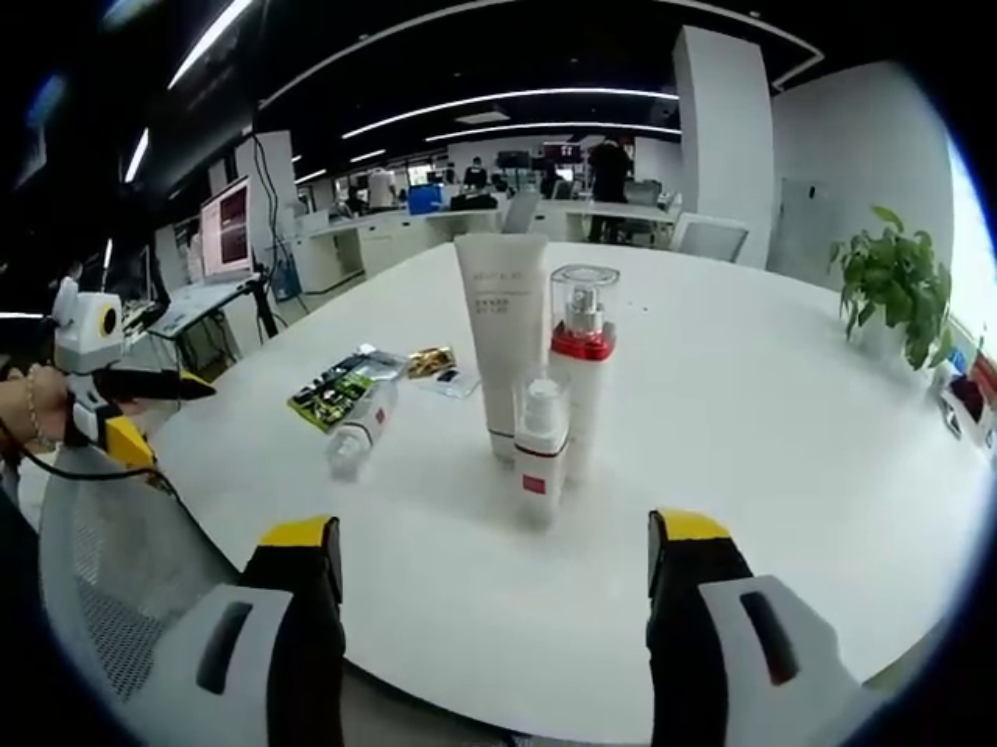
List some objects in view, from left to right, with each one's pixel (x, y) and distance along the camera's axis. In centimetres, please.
- green black packet: [331, 397]; 38.6 cm
- blue box: [427, 198]; 263.7 cm
- gold foil packet: [429, 361]; 44.1 cm
- white squeeze tube: [503, 280]; 20.4 cm
- computer monitor: [505, 159]; 464.5 cm
- office chair: [522, 207]; 205.4 cm
- small white spray bottle: [541, 396]; 17.1 cm
- office chair: [561, 190]; 363.6 cm
- small white spray bottle: [583, 347]; 19.1 cm
- office chair: [645, 193]; 311.8 cm
- office chair: [695, 234]; 96.8 cm

